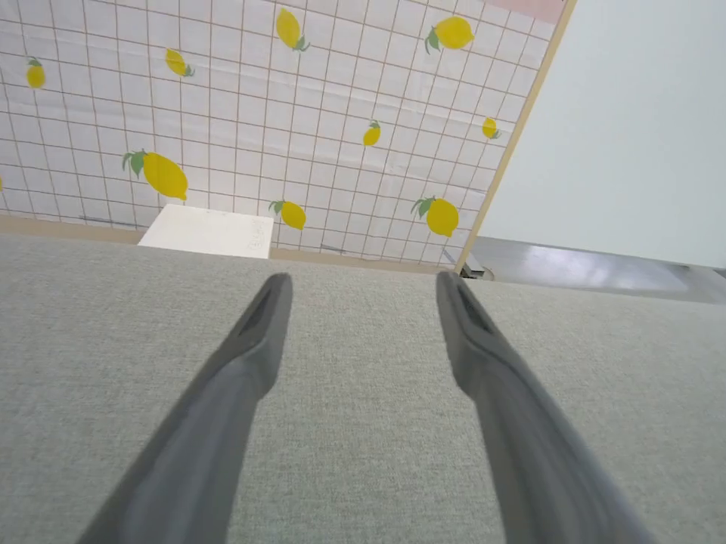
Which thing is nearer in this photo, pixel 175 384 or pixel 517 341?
pixel 175 384

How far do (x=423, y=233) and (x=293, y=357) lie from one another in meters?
0.701

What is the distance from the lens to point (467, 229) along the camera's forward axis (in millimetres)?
892

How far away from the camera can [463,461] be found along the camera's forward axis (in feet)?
0.619

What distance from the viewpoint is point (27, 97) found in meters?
0.599

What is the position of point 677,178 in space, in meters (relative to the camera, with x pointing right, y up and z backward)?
(0.942, 0.280, -1.112)

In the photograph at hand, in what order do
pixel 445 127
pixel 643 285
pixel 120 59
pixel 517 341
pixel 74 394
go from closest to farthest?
pixel 74 394 → pixel 517 341 → pixel 120 59 → pixel 445 127 → pixel 643 285

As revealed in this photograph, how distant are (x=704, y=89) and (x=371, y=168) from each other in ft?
3.100

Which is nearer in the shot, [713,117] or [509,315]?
[509,315]

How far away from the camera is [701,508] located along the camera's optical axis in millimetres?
196

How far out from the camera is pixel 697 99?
973 mm

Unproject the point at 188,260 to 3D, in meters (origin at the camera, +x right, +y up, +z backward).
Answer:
(-0.138, 0.010, -0.288)

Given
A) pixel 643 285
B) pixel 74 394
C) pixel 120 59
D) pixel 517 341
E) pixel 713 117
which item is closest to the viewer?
pixel 74 394

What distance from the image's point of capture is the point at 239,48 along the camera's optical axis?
61.1 centimetres

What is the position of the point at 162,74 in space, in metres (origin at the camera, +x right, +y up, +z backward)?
(-0.349, 0.345, -0.614)

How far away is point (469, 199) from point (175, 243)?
0.620m

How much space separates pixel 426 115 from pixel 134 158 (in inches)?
22.65

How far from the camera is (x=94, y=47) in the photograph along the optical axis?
1.882 ft

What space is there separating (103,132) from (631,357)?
846 mm

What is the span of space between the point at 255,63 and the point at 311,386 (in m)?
0.623

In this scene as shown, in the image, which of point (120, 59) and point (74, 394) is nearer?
point (74, 394)

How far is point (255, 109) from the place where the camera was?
2.204 ft

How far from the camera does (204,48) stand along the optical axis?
603 mm
